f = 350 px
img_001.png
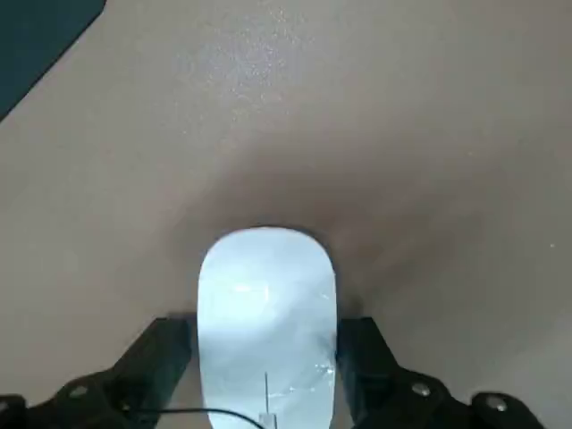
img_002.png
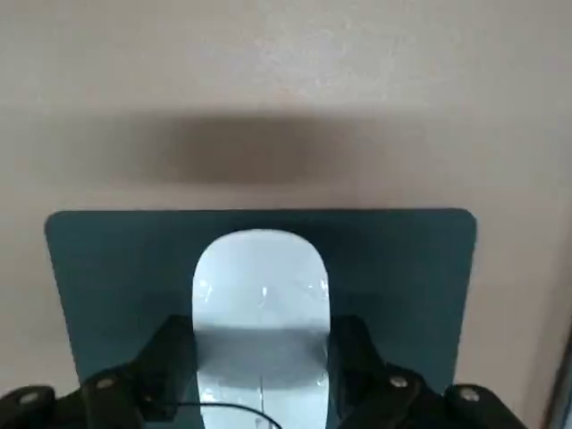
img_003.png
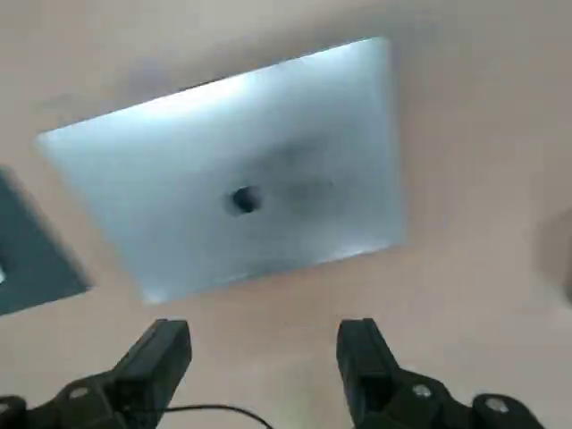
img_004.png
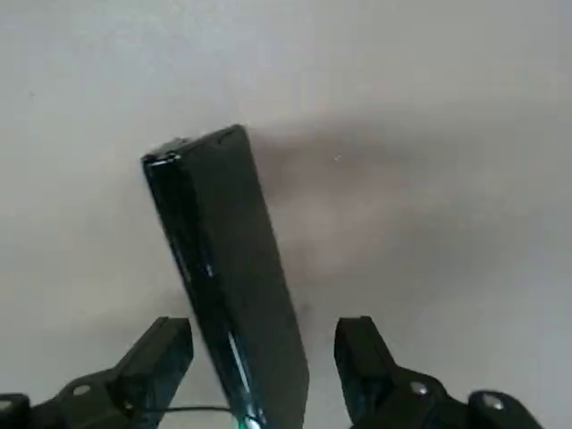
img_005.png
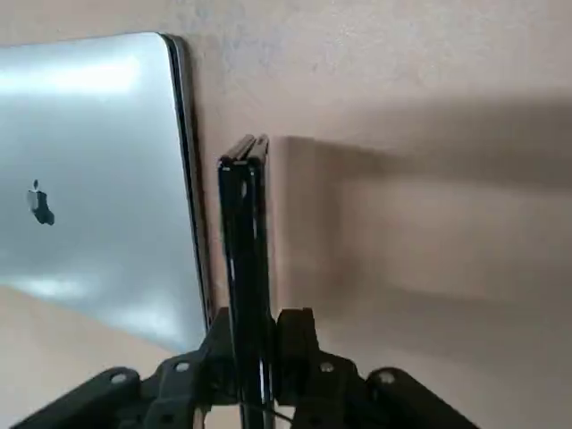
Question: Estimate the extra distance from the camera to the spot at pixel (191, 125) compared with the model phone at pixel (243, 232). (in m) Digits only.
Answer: 0.096

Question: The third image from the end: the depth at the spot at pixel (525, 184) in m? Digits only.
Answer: 0.372

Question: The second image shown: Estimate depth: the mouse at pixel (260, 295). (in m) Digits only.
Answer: 0.130

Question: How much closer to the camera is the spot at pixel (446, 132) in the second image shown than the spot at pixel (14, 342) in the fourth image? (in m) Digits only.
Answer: 0.056

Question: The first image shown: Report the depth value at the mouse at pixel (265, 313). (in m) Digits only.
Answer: 0.132

